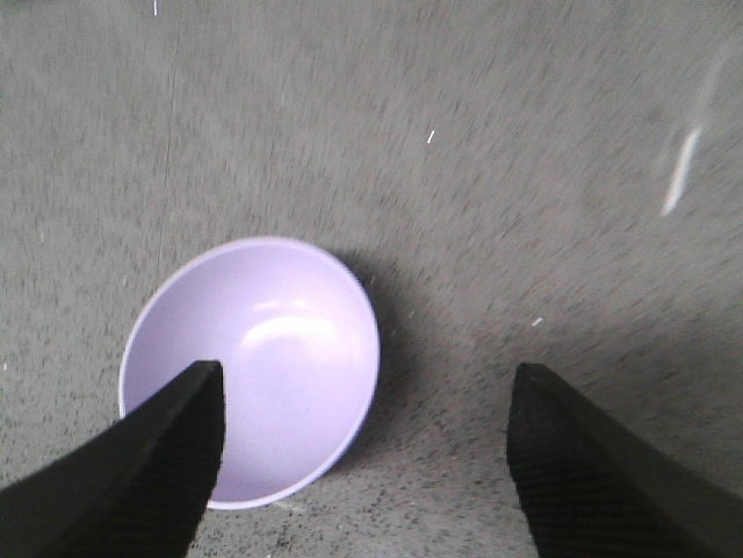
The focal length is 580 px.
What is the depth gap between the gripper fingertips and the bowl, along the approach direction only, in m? Approximately 0.204 metres
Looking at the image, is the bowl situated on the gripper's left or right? Left
